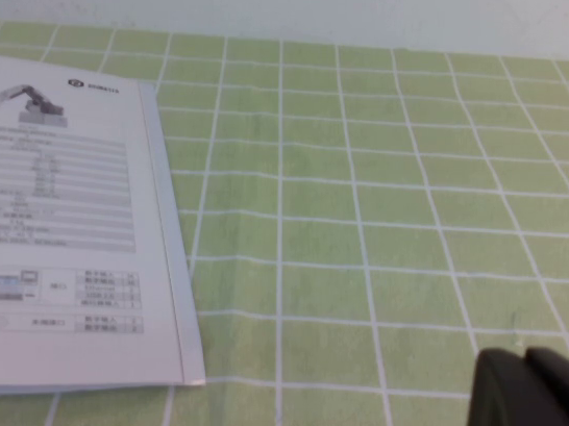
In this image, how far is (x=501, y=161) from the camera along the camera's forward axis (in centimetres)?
45.2

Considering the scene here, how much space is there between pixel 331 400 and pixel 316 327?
0.043 m

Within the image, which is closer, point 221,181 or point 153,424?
point 153,424

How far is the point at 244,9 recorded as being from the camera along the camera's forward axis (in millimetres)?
567

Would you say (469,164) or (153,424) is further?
(469,164)

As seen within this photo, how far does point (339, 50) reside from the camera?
57.9 centimetres

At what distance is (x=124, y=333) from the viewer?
0.956 feet

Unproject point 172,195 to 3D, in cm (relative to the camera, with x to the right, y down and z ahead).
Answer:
(-7.0, -1.1, 38.9)

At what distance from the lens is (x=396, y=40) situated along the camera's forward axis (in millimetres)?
585

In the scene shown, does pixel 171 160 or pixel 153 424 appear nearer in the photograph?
pixel 153 424

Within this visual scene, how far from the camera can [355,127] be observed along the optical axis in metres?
0.475

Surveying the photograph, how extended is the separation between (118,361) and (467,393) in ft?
0.526

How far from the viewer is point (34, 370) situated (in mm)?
262

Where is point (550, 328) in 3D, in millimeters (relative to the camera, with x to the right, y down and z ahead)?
(137, 60, 330)

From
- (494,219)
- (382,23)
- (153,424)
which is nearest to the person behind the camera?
(153,424)

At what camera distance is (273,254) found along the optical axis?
0.355 metres

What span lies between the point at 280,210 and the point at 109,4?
29.7 cm

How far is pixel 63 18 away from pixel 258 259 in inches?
13.88

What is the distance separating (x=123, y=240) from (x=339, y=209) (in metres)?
0.134

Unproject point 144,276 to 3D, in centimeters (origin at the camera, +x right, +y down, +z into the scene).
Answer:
(-7.3, 3.3, 32.5)

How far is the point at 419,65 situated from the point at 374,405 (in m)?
0.366

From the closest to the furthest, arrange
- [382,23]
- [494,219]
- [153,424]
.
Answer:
[153,424], [494,219], [382,23]

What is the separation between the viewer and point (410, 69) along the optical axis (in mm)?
559
